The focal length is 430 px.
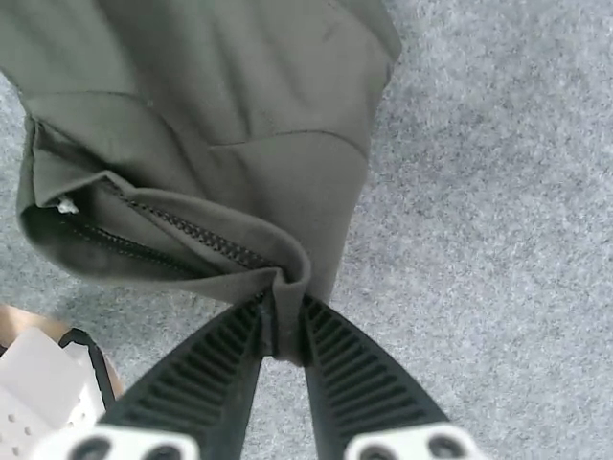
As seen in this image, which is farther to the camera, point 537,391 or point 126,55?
point 537,391

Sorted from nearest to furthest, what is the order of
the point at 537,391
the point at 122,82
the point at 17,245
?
the point at 122,82, the point at 17,245, the point at 537,391

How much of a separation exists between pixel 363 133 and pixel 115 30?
0.118 metres

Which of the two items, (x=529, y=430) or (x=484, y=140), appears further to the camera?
(x=529, y=430)

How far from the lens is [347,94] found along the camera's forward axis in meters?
0.205

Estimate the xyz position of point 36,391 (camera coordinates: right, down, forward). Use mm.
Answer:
(-133, 77, 206)

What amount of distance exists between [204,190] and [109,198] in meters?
0.040

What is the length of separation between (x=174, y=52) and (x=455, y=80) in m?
0.151

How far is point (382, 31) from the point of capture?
0.207 m

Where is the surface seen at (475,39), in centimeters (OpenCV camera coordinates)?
(8.8, -10.6, 24.0)

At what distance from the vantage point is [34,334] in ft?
0.740

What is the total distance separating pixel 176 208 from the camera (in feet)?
0.528

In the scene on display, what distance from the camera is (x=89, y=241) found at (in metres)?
0.175

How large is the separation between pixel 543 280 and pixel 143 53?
281 millimetres

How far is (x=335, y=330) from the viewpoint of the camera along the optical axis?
11.1 cm

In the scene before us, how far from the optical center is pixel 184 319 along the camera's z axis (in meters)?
0.256

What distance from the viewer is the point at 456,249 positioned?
279 mm

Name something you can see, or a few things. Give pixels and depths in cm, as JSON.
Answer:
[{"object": "shirt", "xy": [210, 125], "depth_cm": 20.3}]
